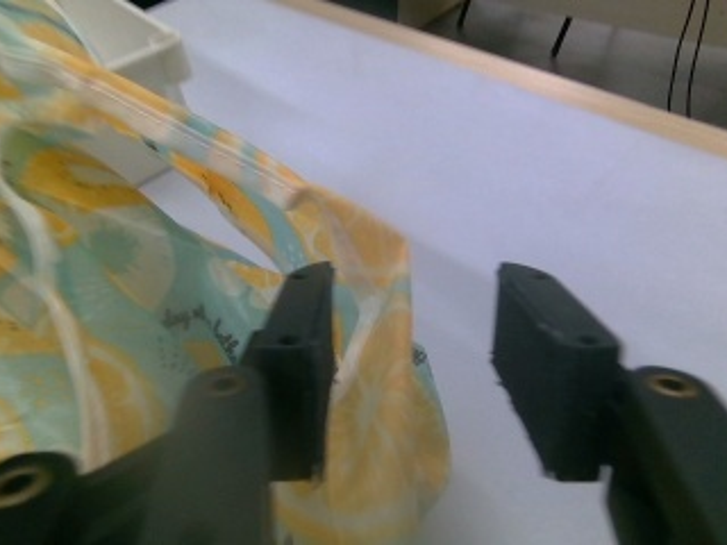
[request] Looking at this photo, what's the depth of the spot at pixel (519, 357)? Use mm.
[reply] It's about 89 mm away.
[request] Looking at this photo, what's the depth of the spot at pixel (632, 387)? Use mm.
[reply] It's about 67 mm away.
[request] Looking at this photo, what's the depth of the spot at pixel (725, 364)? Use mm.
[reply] It's about 200 mm away.
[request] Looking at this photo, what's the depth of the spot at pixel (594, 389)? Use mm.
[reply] It's about 73 mm away.
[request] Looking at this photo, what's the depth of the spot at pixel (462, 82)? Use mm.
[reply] It's about 364 mm away.
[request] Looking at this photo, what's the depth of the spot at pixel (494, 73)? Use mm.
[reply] It's about 380 mm away.
